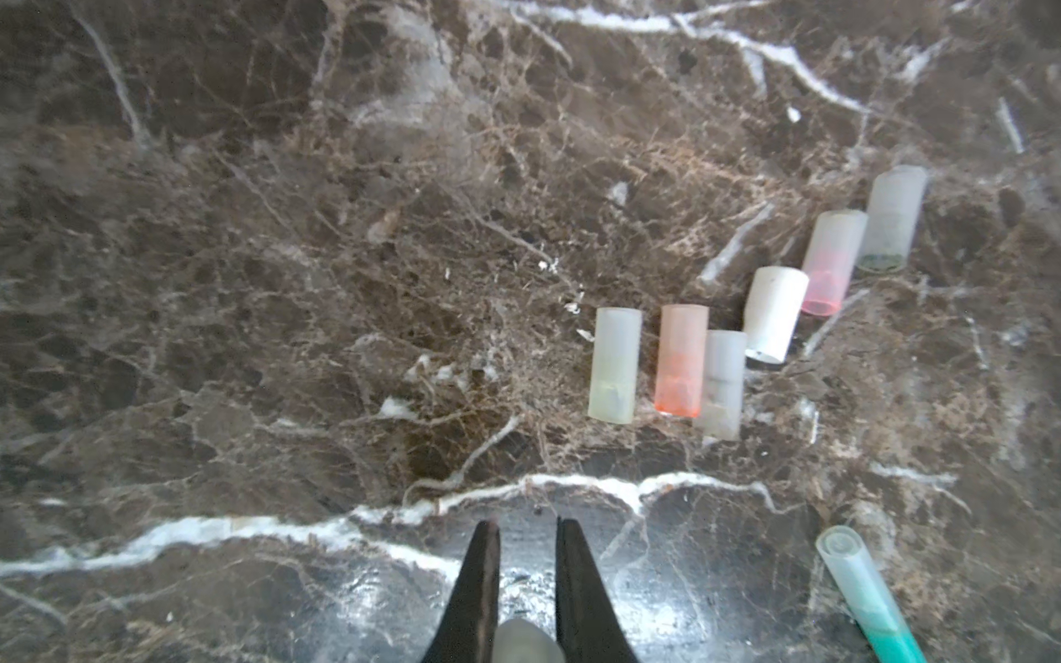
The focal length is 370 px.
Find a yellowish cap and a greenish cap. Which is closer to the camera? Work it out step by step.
Yellowish cap: at (614, 366), depth: about 12.5 cm
Greenish cap: at (892, 218), depth: about 14.7 cm
Compare the depths: 12.5 < 14.7
Closer: yellowish cap
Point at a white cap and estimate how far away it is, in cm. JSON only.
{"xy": [771, 313], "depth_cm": 13.4}
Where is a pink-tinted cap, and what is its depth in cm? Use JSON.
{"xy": [831, 261], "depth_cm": 14.0}
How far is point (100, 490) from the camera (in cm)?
10.7
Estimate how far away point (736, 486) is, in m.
0.145
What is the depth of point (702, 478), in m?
0.142
